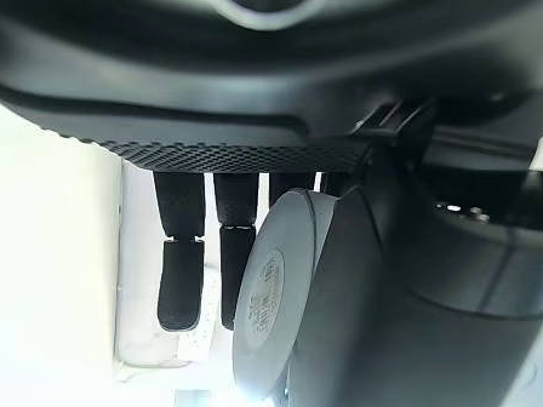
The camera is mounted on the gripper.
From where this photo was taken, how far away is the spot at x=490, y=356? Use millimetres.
60 millimetres
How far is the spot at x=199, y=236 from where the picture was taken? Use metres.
0.16 metres
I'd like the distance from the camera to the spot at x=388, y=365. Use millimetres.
63 millimetres
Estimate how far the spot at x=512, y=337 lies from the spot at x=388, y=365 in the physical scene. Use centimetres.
2 centimetres
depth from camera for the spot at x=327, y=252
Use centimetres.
7 centimetres
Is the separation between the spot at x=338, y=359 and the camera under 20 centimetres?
yes
